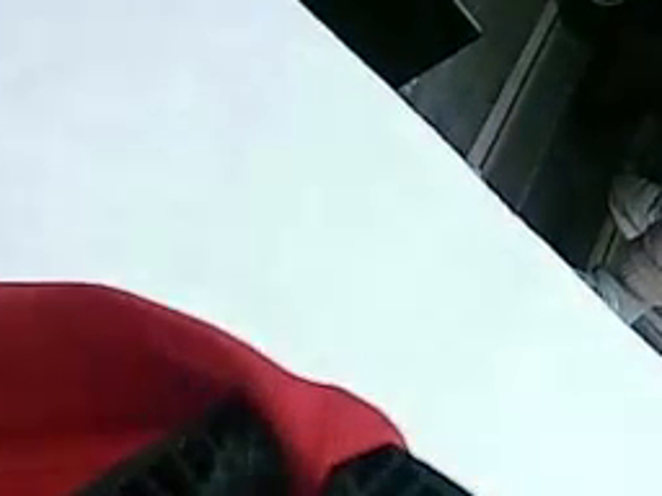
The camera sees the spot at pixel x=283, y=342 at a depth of 0.377m.
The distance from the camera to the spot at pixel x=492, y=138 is 1.587m.
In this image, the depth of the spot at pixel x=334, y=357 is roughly 0.386m.
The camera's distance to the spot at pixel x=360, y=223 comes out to 0.415m.
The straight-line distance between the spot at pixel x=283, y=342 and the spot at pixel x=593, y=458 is 0.138m.
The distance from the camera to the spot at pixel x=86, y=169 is 0.361m.
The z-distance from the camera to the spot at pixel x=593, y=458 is 0.436m.
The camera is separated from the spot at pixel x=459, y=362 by 0.416m.
